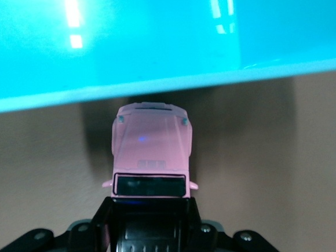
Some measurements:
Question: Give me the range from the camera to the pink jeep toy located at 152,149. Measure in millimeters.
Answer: 140

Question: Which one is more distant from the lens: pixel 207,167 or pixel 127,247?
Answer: pixel 207,167

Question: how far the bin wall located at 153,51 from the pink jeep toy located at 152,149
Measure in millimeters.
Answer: 79

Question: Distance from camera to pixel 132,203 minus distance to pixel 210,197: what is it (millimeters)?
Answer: -52

